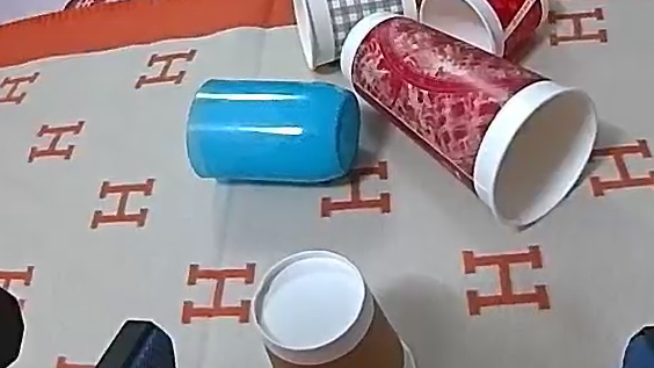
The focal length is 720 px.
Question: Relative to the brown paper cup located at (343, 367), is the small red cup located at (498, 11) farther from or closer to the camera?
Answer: farther

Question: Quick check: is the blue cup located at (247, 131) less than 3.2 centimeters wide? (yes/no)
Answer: No.

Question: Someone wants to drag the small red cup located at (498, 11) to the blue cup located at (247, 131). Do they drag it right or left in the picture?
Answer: left

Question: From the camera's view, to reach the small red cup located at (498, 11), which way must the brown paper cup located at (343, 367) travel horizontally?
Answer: right

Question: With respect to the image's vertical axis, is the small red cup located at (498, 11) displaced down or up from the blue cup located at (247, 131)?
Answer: up

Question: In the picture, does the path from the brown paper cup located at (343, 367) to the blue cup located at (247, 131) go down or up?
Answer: up

